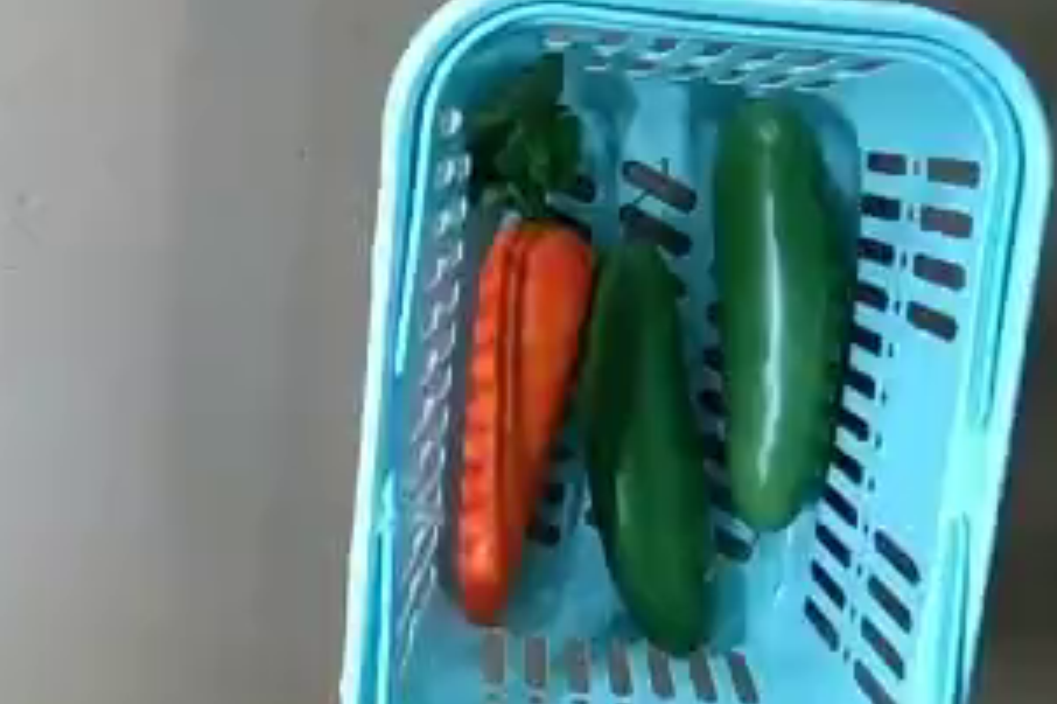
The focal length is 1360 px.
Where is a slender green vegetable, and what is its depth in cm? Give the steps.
Position in the image: (782, 236)
Endpoints: (782, 99), (782, 527)
Size in the image = 527 - 99 = 428 px
True size: about 16.6 cm
Distance from the camera = focal length * true size / size in the image = 1360 * 16.6 / 428 = 52.7 cm
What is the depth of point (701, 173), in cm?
55.1
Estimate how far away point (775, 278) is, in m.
0.521
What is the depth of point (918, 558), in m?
0.450
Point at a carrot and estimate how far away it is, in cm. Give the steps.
Position in the image: (533, 295)
Endpoints: (470, 613), (548, 221)
Size in the image = sqrt((548 - 470)^2 + (613 - 221)^2) = 400 px
True size: about 16.3 cm
Distance from the camera = focal length * true size / size in the image = 1360 * 16.3 / 400 = 55.4 cm
